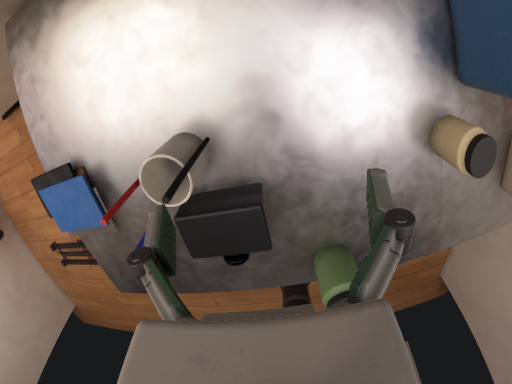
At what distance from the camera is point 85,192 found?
44.6 cm

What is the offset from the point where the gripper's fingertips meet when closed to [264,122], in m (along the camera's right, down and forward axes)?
(0.009, -0.132, 0.257)

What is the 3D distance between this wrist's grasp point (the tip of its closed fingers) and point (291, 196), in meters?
0.338

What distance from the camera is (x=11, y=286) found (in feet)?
4.927

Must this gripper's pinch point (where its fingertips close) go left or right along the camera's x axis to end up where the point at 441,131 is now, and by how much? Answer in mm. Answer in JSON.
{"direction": "right", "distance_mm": 368}

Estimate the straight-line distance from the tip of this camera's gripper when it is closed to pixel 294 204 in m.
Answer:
0.350

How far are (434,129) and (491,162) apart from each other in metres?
0.144

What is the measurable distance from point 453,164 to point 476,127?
0.295 feet

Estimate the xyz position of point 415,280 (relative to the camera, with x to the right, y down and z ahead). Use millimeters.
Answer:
(1588, 881, 1881)

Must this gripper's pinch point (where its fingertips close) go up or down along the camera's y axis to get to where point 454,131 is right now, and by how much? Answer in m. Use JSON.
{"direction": "up", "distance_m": 0.122}

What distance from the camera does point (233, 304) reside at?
2.024 m

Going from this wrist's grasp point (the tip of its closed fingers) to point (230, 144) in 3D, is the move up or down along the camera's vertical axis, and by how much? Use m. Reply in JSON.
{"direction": "up", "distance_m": 0.096}

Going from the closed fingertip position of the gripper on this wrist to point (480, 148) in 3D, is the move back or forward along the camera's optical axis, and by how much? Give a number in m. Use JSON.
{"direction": "forward", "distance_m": 0.124}

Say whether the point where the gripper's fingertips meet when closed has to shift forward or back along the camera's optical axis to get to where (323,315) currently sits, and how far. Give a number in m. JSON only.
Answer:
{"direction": "back", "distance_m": 0.104}

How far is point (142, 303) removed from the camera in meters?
2.135

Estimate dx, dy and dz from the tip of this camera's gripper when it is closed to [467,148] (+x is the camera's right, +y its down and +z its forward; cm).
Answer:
(37.3, -8.5, 14.3)

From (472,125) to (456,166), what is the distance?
0.289ft

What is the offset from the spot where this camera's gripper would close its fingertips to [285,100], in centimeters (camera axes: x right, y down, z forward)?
(4.5, -16.7, 23.6)

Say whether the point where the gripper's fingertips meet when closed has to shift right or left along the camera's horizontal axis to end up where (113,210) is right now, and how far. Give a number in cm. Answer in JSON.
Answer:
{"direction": "left", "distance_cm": 19.8}

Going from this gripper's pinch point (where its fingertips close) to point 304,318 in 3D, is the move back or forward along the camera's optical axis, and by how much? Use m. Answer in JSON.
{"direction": "back", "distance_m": 0.104}
